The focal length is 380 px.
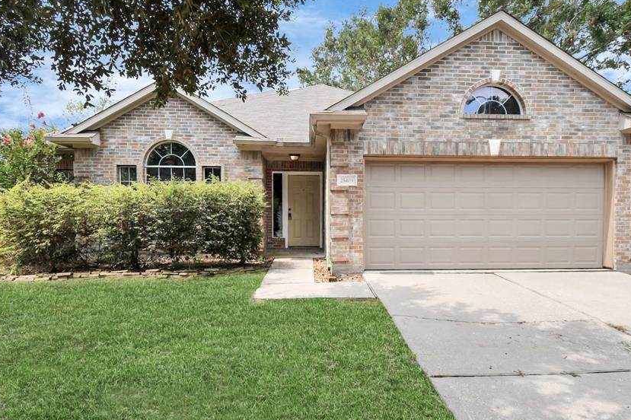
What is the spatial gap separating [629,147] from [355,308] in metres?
7.22

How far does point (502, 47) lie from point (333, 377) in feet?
25.3

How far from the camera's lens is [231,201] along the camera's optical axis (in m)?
8.42

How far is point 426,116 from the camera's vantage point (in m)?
7.86

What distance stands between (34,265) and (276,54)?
6.98 meters

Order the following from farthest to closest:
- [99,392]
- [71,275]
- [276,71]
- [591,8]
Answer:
1. [591,8]
2. [71,275]
3. [276,71]
4. [99,392]

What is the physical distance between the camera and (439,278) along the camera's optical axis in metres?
7.42

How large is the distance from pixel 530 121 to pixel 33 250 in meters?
10.6

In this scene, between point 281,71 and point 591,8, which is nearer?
point 281,71

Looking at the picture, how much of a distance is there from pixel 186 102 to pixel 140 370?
27.8ft

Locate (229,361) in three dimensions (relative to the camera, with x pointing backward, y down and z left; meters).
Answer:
(-3.56, 1.42, 0.81)

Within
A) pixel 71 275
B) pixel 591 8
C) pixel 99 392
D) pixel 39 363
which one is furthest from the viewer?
pixel 591 8

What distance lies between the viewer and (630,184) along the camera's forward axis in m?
7.93

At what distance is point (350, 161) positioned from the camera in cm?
772

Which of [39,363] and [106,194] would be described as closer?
[39,363]

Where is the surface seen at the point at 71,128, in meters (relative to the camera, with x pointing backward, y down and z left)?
(-10.18, -2.08, 6.24)

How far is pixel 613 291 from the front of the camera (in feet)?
20.8

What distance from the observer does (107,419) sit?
268cm

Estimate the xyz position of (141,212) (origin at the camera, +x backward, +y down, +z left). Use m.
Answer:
(-8.22, 0.07, 3.65)

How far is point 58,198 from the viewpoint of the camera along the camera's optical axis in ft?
26.9

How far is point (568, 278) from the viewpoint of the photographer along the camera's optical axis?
292 inches

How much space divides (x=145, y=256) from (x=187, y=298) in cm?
358

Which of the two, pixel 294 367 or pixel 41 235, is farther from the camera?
pixel 41 235
